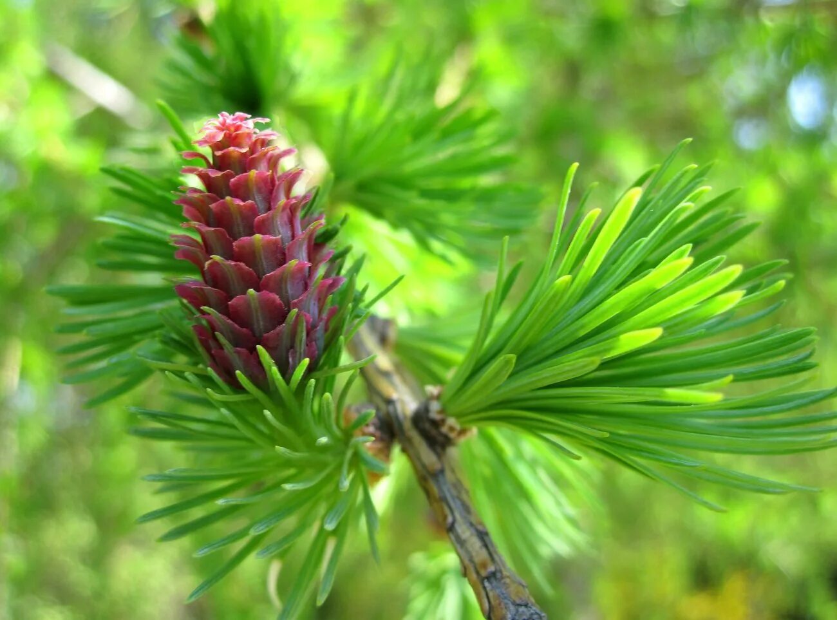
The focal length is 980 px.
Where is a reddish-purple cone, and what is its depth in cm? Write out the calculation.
Location: (253, 255)
Edges: (230, 114), (263, 383)
Apparent size = √((263 - 230)² + (383 - 114)²) = 271 px
Physical size ≈ 2.3 cm
Distance from the camera = focal length · physical size / apparent size = 980 · 2.3 / 271 = 8.3 cm
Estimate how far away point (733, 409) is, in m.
0.08
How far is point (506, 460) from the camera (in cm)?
11.3
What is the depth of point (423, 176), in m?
0.12
